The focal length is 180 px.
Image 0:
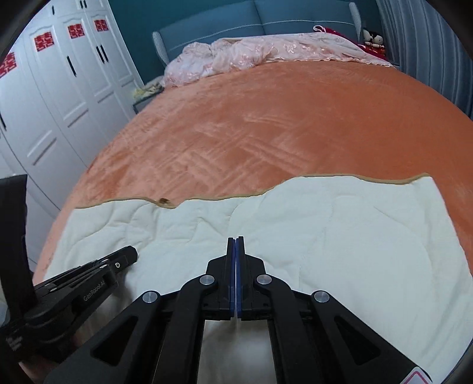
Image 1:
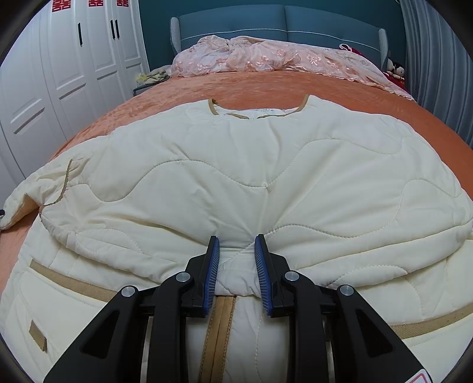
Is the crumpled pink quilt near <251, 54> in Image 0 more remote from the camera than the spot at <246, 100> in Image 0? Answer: Yes
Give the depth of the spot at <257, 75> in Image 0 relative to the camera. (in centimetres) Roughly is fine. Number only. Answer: 72
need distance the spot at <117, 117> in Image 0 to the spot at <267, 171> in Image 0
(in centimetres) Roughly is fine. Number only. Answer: 169
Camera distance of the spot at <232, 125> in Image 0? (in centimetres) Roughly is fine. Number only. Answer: 38
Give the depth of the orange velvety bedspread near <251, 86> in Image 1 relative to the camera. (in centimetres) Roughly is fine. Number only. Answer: 50
